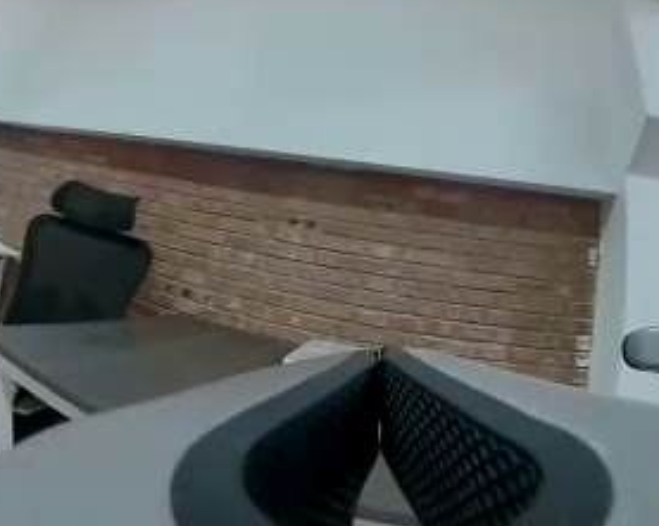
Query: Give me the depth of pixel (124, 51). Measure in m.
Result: 1.52 metres
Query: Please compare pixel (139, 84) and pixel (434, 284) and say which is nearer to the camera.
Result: pixel (434, 284)
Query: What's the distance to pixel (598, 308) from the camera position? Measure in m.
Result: 1.11 metres
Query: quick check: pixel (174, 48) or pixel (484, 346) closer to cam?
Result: pixel (484, 346)
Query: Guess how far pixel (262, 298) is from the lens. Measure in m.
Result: 1.42 metres
